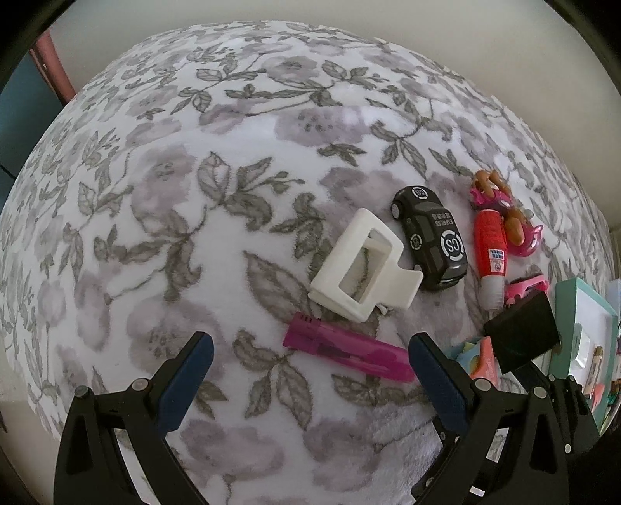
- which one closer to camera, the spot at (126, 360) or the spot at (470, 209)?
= spot at (126, 360)
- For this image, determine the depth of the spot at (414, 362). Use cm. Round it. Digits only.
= 10
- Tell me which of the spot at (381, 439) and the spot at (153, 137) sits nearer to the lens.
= spot at (381, 439)
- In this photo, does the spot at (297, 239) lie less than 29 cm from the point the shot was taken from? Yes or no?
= Yes.
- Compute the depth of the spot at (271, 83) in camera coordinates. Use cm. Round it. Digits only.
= 18
